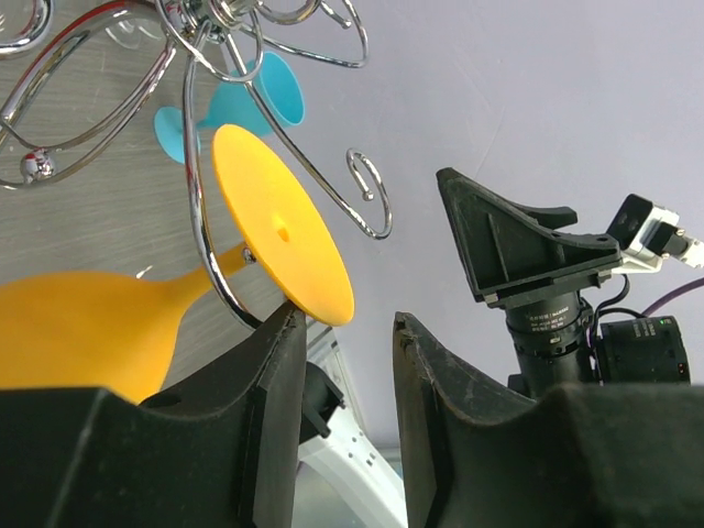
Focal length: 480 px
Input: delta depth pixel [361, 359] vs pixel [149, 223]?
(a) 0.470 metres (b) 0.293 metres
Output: b
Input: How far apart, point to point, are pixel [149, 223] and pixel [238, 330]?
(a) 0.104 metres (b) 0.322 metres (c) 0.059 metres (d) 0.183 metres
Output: d
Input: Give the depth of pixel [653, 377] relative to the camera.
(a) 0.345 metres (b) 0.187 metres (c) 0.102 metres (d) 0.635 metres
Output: a
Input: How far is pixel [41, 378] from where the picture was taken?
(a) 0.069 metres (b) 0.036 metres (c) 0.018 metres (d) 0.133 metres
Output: d
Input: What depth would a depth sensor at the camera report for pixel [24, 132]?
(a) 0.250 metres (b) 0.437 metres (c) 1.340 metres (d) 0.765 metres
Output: b
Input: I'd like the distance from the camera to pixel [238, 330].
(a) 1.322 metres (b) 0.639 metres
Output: b
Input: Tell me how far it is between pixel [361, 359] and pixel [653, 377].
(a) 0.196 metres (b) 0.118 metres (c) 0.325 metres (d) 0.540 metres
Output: d
